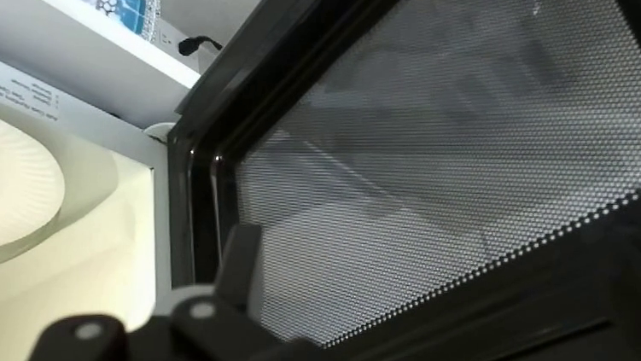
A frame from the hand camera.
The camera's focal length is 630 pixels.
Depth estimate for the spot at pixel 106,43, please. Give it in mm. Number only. 403
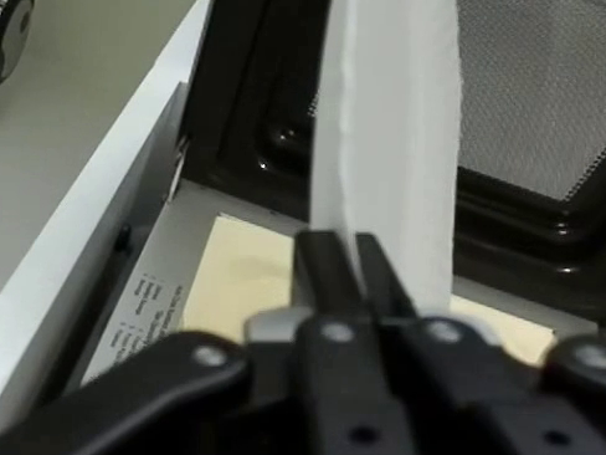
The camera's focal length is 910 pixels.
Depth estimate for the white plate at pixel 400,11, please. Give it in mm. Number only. 179
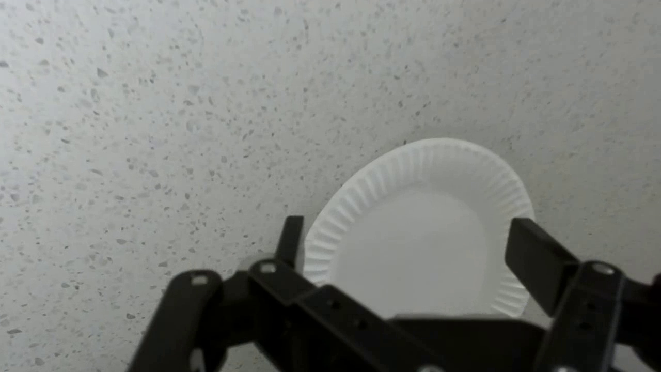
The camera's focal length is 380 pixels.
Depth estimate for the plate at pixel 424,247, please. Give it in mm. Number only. 298
